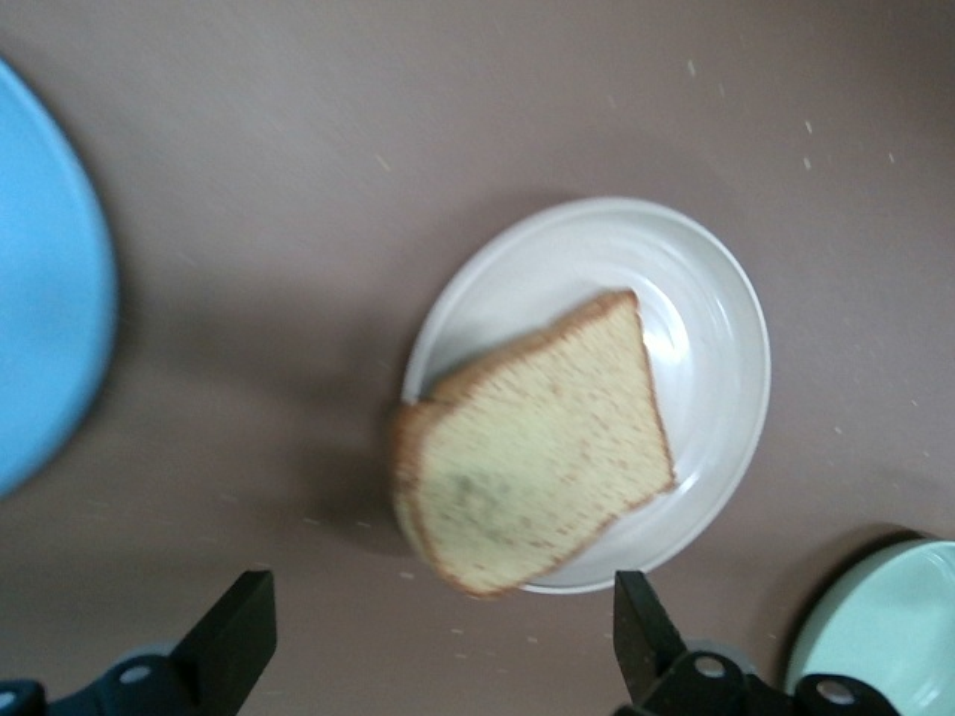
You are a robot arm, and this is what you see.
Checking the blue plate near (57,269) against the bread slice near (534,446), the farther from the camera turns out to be the bread slice.
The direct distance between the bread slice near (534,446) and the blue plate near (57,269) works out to 20.0 cm.
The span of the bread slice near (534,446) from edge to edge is 13.8 cm.
